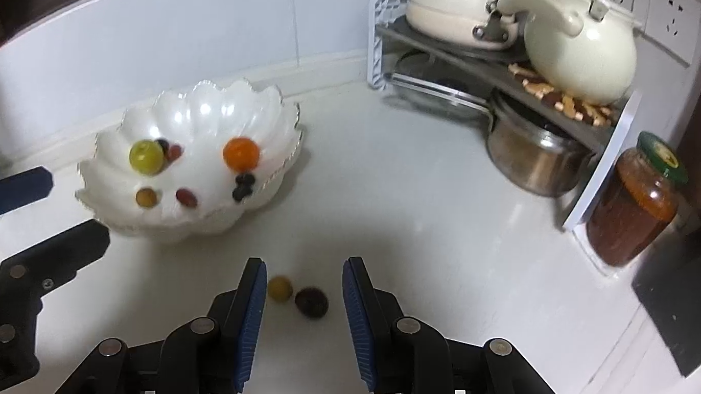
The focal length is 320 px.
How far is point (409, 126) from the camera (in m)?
0.452
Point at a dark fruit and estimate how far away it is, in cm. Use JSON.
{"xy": [312, 301], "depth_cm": 24.0}
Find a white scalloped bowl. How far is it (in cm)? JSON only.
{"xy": [198, 119], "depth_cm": 44.9}
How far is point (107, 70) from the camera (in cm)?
40.0
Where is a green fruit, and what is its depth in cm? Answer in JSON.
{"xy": [147, 158], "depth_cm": 36.8}
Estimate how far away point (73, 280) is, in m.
0.276
